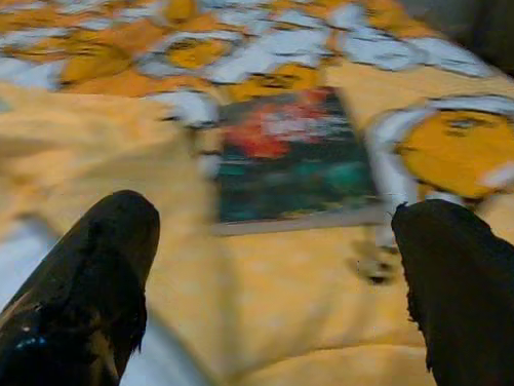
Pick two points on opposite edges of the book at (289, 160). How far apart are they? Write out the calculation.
True size ~ 13.1 cm
Opposite edges: (219, 166), (366, 154)
Size in the image = sqrt((366 - 219)**2 + (166 - 154)**2) = 147 px
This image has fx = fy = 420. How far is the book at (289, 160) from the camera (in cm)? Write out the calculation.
Depth = focal length * true size / size in the image = 420 * 13.1 / 147 = 37.4 cm
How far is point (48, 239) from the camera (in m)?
0.251
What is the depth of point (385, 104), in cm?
43.9
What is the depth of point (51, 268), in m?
0.068
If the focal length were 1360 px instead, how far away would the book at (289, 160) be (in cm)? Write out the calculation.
Depth = focal length * true size / size in the image = 1360 * 13.1 / 147 = 121.2 cm
